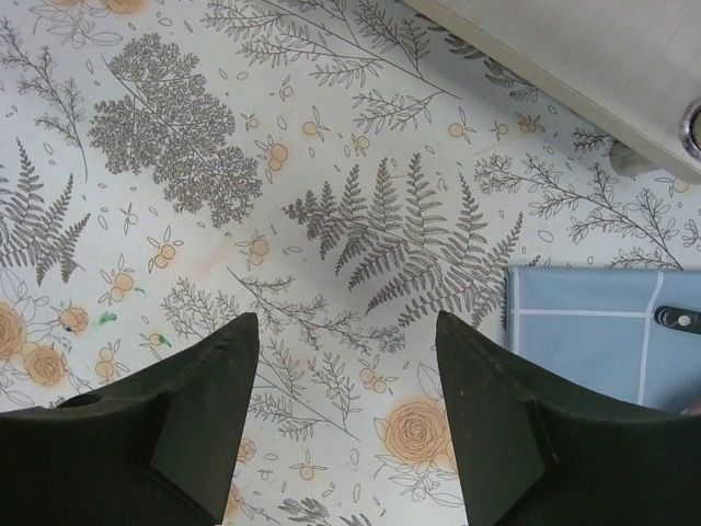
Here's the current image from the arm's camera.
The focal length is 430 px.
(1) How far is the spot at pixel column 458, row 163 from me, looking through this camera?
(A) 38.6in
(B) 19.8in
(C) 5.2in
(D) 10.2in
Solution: D
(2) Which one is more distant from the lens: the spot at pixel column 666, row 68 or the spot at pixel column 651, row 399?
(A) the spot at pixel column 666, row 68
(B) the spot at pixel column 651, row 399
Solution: B
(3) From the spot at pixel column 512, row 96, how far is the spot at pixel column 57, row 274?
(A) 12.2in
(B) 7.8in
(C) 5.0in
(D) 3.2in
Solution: A
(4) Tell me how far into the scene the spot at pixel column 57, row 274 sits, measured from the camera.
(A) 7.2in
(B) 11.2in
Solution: B
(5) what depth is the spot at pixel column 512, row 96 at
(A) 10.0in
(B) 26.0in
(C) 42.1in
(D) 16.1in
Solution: A
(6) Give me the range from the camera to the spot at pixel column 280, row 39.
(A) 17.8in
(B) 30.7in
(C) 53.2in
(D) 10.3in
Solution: D
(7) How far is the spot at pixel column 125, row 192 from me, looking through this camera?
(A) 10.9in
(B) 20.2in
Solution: A
